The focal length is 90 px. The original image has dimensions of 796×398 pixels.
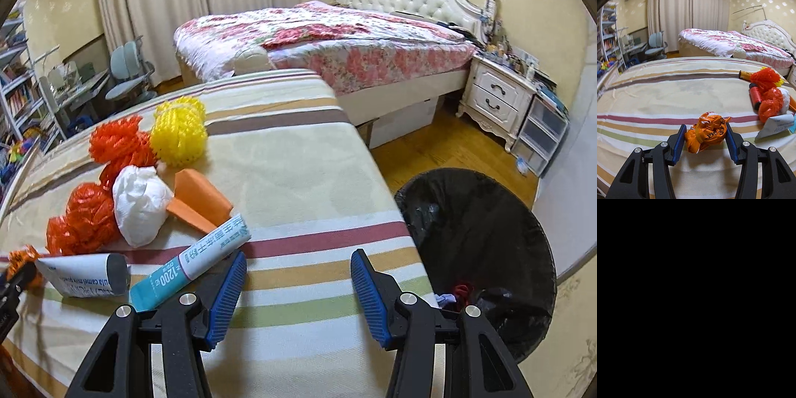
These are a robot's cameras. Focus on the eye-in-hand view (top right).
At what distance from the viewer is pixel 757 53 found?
0.60 meters

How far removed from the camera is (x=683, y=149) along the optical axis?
0.11m

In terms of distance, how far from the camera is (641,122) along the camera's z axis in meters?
0.15

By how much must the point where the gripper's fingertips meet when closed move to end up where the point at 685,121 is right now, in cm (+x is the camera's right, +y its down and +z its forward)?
(-2.8, -0.5, 1.9)

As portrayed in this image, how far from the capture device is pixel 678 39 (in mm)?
1768

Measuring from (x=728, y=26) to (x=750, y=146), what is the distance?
361.1 centimetres

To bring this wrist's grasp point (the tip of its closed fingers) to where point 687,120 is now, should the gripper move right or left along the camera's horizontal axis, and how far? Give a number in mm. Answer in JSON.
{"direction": "left", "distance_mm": 26}

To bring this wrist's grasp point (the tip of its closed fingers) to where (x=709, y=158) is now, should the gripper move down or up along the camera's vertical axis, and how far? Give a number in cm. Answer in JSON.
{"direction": "down", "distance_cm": 3.6}

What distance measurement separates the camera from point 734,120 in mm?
142

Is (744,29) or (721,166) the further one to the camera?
(744,29)

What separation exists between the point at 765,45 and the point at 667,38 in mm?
2386

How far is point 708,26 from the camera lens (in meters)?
2.23

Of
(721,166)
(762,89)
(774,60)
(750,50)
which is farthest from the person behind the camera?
(774,60)

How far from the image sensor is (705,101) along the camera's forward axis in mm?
177

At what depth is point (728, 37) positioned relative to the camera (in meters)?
1.03

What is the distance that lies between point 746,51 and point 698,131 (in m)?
0.72

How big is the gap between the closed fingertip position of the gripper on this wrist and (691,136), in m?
0.04

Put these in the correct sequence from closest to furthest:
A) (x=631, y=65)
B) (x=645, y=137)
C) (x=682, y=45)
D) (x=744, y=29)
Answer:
(x=645, y=137), (x=631, y=65), (x=682, y=45), (x=744, y=29)

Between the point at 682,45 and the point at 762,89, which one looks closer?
the point at 762,89

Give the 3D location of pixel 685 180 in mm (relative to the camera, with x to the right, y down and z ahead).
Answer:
(-16, 98, 81)

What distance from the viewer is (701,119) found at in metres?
0.10

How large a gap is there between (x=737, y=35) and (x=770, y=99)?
2.41 m

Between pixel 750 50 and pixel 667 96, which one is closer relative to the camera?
pixel 667 96

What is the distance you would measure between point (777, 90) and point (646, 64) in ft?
1.54

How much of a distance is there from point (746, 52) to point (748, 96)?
1.917 feet

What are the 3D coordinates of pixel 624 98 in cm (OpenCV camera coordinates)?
(-19.6, -0.6, 20.0)

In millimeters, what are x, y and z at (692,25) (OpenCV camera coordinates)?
(-177, -2122, 2076)
